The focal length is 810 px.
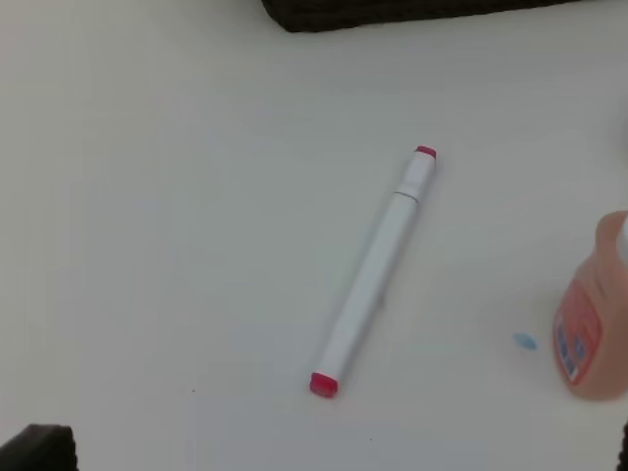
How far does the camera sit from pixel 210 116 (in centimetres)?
46.4

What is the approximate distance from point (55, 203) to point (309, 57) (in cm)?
17.2

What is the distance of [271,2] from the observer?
0.47 meters

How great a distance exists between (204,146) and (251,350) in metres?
0.13

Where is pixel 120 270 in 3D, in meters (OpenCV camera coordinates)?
(-0.096, 0.017, 0.405)

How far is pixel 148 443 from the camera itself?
354 mm

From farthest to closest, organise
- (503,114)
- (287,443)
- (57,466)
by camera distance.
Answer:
(503,114) → (287,443) → (57,466)

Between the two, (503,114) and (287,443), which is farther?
(503,114)

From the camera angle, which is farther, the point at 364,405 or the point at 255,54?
the point at 255,54

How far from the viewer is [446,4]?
0.49m

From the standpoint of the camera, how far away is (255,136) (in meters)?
0.46

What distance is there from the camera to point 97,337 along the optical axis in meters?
0.38

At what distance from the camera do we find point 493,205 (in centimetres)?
42.7

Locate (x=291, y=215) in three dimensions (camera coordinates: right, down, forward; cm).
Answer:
(-1.2, -1.0, 42.4)

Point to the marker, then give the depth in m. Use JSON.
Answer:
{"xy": [376, 275], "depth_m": 0.393}

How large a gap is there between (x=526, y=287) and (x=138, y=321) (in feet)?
0.62

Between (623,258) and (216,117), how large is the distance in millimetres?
244

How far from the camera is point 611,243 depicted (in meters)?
0.31
